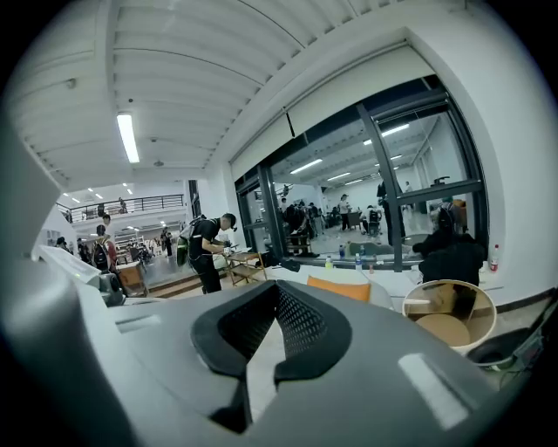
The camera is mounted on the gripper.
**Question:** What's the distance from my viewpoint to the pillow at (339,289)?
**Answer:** 90.0 cm

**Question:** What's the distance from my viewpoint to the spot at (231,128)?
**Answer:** 204.1 cm

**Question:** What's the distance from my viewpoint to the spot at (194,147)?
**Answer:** 228.8 cm

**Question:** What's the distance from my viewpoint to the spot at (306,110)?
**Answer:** 131.5 cm

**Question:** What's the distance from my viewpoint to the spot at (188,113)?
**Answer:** 143.2 cm

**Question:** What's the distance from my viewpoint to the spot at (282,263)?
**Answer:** 200.5 cm

